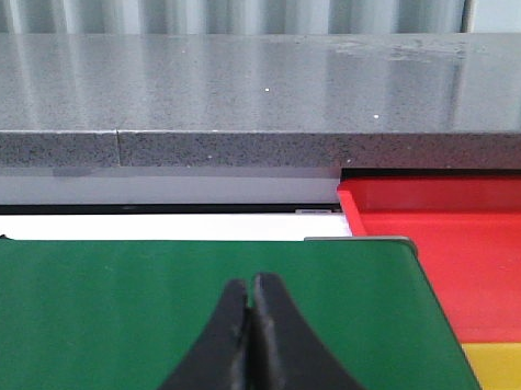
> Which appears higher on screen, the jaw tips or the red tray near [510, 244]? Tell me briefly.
In the photo, the red tray near [510, 244] appears higher than the jaw tips.
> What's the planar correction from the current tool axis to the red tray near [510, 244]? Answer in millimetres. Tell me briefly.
Move the gripper 237 millimetres right and 164 millimetres down.
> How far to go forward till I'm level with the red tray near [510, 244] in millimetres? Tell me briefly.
Approximately 336 millimetres.
